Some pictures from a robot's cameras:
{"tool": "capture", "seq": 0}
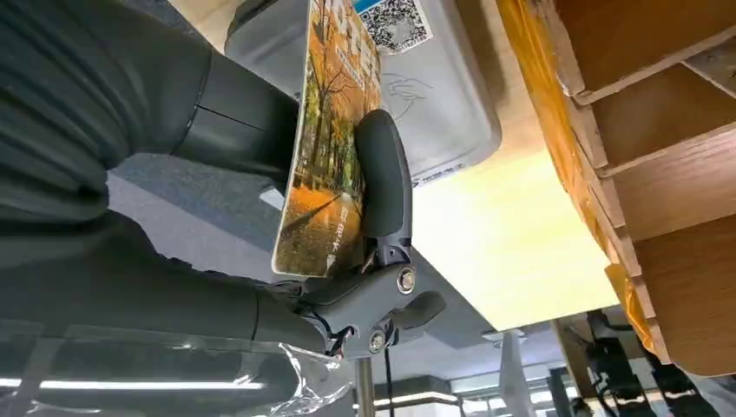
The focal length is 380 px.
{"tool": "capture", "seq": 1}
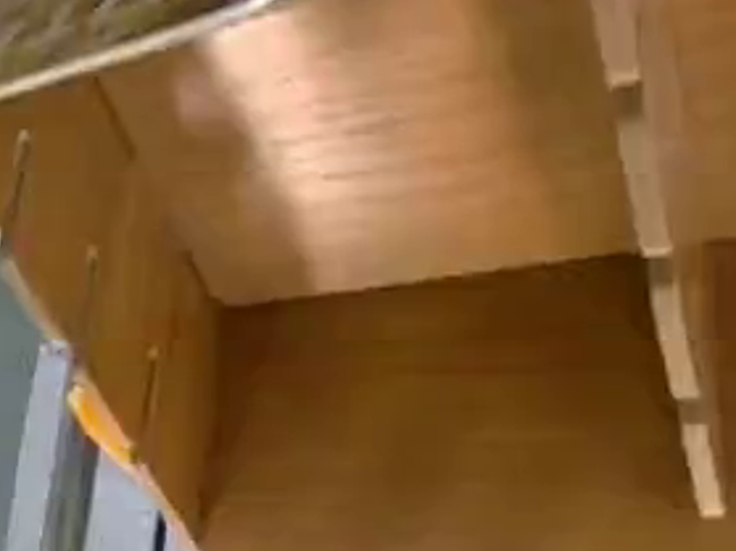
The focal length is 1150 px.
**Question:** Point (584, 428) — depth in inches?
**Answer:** 8

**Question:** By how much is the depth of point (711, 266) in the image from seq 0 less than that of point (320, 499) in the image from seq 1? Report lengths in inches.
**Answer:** 2

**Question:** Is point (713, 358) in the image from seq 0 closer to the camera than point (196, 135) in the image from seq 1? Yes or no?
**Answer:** Yes

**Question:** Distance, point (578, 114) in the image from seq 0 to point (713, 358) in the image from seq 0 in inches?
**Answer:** 5

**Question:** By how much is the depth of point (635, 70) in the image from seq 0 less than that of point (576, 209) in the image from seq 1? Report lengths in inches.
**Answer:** 5

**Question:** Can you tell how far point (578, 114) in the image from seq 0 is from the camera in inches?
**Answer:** 4

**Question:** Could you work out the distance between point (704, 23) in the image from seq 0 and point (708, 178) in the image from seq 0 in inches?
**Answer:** 4

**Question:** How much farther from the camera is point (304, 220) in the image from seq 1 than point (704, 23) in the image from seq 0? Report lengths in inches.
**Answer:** 5

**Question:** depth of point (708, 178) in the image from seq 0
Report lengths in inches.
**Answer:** 6

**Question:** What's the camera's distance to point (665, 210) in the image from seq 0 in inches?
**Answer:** 7

